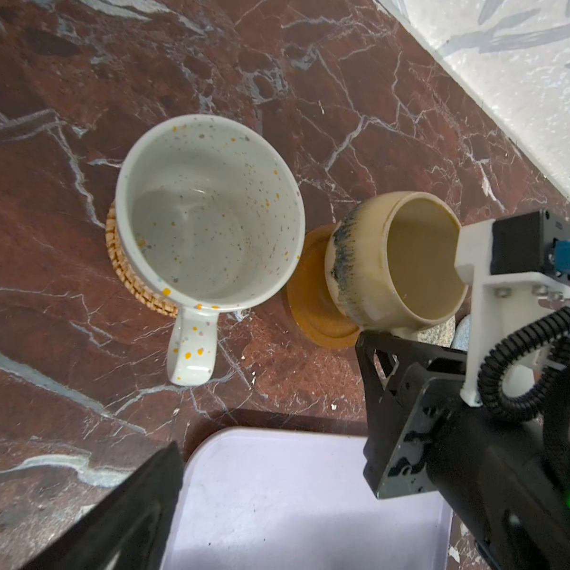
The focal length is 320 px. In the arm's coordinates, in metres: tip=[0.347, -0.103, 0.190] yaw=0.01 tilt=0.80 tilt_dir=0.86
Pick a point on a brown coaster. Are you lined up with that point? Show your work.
Brown coaster: pixel (313, 315)
Going straight down, the gripper lands at: (197, 377)
Offset right in the picture ~ 0.093 m
Offset up in the picture ~ 0.044 m
Picture right, in the arm's axes = (cos(yaw), sin(yaw)) = (cos(0.01), sin(0.01)) = (1.000, 0.010)
Picture up, in the arm's axes = (-sin(yaw), cos(yaw)) = (-0.010, 1.000)
Move = offset right * picture right + offset up * picture up = 0.093 * (1.000, 0.010) + 0.044 * (-0.010, 1.000) = (0.093, 0.045) m
Goal = tip + move = (0.347, -0.103) + (0.093, 0.045) = (0.440, -0.058) m
Length of the move = sqrt(0.093**2 + 0.045**2) = 0.103 m
Lined up (within 0.02 m)? 0.103 >= 0.02, so no
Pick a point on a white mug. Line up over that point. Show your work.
White mug: pixel (209, 217)
Going straight down, the gripper lands at: (197, 377)
Offset right in the picture ~ 0.000 m
Offset up in the picture ~ 0.111 m
Picture right, in the arm's axes = (cos(yaw), sin(yaw)) = (cos(0.01), sin(0.01)) = (1.000, 0.010)
Picture up, in the arm's axes = (-sin(yaw), cos(yaw)) = (-0.010, 1.000)
Move = offset right * picture right + offset up * picture up = 0.000 * (1.000, 0.010) + 0.111 * (-0.010, 1.000) = (-0.001, 0.111) m
Goal = tip + move = (0.347, -0.103) + (-0.001, 0.111) = (0.346, 0.008) m
Length of the move = sqrt((-0.001)**2 + 0.111**2) = 0.111 m
Lined up before the move (within 0.02 m)? 0.111 >= 0.02, so no
